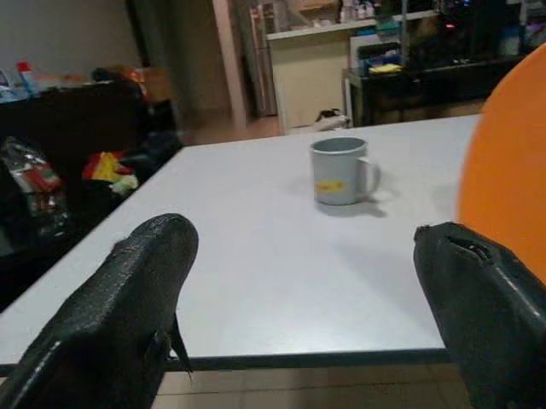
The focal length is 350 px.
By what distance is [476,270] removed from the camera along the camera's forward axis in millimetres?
72

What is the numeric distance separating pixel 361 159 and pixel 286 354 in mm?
277

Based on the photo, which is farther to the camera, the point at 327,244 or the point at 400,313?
the point at 327,244

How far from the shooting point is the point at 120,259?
0.234 ft

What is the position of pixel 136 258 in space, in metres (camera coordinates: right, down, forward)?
(-0.029, 0.011, 0.072)

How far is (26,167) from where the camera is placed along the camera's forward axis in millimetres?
1438

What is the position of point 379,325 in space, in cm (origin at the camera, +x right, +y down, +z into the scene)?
(8.4, 9.9, 28.7)

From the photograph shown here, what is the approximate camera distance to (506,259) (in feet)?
0.23

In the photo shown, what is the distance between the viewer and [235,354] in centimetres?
27.9

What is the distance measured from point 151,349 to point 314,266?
12.25 inches

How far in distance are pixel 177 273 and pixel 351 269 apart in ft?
0.96

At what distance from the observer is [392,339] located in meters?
0.27

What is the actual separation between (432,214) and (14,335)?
47.8 cm

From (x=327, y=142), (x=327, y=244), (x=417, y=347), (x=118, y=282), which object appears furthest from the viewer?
(x=327, y=142)

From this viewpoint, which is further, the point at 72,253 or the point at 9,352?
the point at 72,253

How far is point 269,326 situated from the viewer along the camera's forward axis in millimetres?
303

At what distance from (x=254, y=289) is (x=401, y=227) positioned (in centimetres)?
19.3

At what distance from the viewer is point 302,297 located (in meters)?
0.33

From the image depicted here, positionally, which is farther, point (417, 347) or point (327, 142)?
point (327, 142)

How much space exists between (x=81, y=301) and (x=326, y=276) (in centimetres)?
31.1

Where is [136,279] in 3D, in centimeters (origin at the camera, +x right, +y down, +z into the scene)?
(-2.7, 1.4, 6.7)

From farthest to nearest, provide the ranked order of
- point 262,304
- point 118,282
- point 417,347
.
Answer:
point 262,304, point 417,347, point 118,282

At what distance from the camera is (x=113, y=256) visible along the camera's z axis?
0.241 feet
